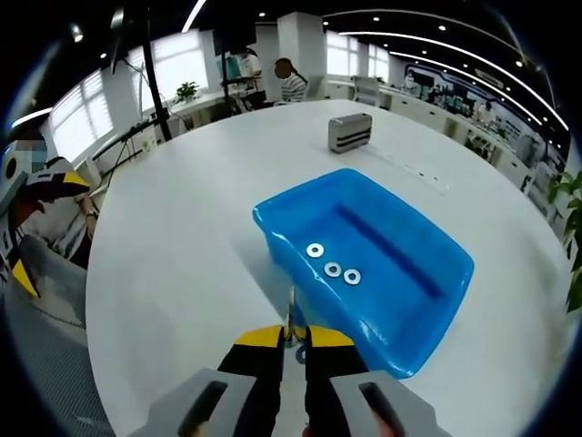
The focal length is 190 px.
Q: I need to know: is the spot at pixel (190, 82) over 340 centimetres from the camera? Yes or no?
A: no
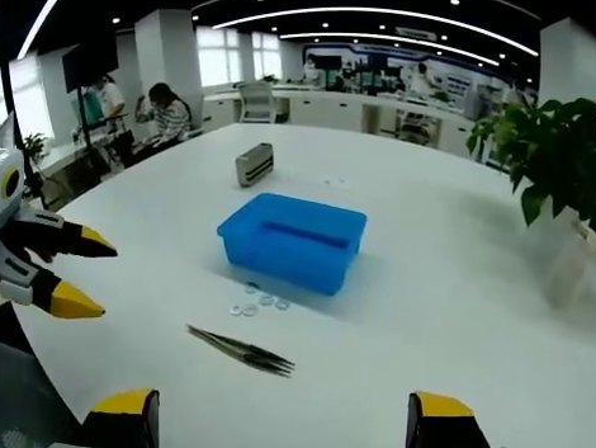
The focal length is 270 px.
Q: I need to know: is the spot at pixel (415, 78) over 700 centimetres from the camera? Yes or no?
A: no
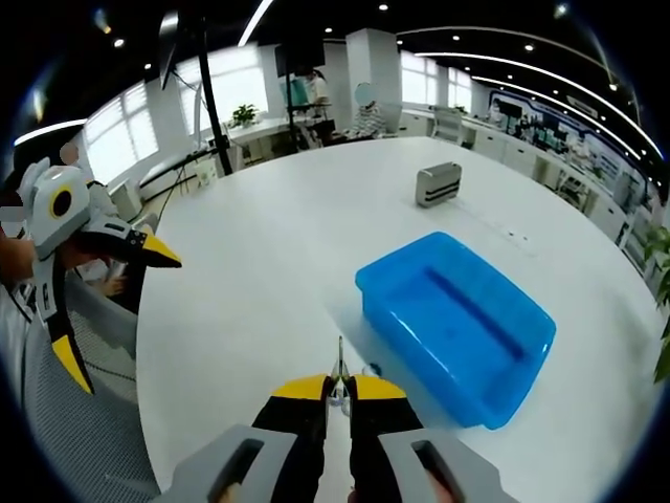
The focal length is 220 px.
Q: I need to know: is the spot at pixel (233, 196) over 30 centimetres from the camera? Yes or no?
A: yes
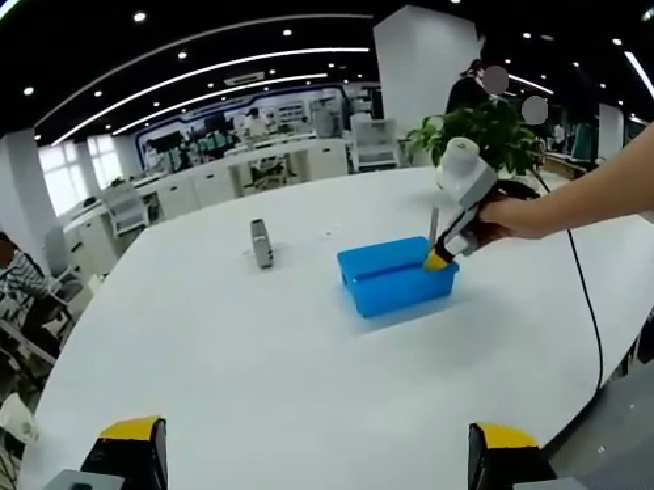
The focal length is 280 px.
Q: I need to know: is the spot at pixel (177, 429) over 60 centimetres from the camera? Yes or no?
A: no
